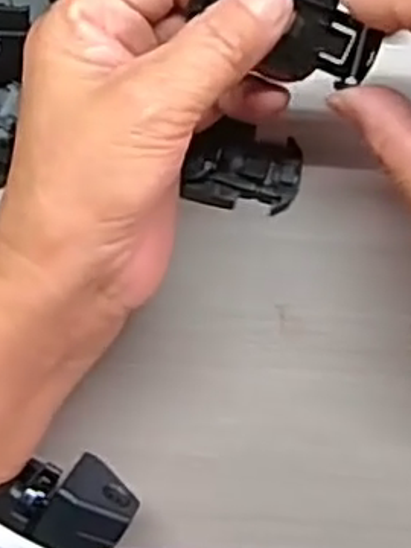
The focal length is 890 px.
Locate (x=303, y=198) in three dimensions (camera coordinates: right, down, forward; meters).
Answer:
(0.038, -0.029, 0.348)

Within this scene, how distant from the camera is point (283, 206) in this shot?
34.8 cm

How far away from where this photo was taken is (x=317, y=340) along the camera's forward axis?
35.1 cm

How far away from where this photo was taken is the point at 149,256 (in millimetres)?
295

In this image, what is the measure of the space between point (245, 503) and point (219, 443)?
1.02 inches

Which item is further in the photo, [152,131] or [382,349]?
[382,349]

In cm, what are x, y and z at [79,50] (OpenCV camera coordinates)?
(-3.9, -6.9, 27.8)

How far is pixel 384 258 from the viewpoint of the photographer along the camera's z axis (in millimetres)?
347

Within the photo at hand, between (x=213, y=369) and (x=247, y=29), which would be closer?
(x=247, y=29)

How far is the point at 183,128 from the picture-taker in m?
0.27

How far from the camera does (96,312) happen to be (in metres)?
0.29

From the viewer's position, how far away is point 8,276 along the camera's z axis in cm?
27.4

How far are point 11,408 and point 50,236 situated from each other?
6.5 centimetres

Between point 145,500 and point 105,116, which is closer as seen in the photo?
point 105,116

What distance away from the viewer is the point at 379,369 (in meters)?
0.35

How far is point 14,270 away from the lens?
27.2 centimetres

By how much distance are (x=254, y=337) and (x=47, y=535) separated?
0.359ft

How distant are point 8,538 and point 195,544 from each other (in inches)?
3.13

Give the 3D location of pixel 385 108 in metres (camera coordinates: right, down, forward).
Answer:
(0.057, -0.052, 0.286)

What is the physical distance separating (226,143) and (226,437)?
11.5 cm

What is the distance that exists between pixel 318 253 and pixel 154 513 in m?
0.12
